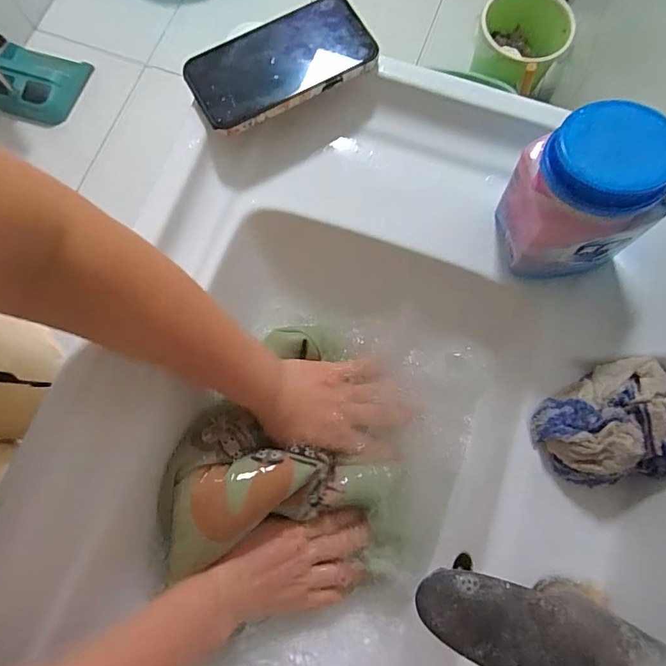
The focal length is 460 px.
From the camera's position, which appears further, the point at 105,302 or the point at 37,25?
the point at 37,25

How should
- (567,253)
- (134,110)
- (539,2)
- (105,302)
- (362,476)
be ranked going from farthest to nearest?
(134,110) > (539,2) > (362,476) > (567,253) > (105,302)

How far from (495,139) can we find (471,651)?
39.3 centimetres

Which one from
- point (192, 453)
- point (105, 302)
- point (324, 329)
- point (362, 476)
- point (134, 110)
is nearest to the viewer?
point (105, 302)

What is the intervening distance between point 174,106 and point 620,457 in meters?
1.681

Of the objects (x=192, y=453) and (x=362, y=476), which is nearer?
(x=192, y=453)

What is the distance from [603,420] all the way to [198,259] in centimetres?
36.3

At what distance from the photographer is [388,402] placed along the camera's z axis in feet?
1.470

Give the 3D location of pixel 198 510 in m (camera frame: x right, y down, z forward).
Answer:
(-0.112, 0.148, 0.375)

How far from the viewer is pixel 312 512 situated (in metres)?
0.413

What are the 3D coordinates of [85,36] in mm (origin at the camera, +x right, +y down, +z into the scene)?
(-825, -989, 1521)

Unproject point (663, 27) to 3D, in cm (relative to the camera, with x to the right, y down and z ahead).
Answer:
(87.5, -80.9, 124.8)

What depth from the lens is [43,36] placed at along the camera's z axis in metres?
1.518

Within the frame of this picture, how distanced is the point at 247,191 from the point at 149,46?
4.746 feet

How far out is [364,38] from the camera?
412 mm

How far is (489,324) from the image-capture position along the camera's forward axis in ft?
1.431

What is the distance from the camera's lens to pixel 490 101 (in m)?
0.416

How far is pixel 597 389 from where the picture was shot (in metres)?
0.343

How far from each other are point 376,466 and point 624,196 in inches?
11.42

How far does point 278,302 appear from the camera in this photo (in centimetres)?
47.1

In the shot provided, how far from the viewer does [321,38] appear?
1.355ft

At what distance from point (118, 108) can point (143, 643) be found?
1.635 metres

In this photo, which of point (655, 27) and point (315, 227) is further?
point (655, 27)
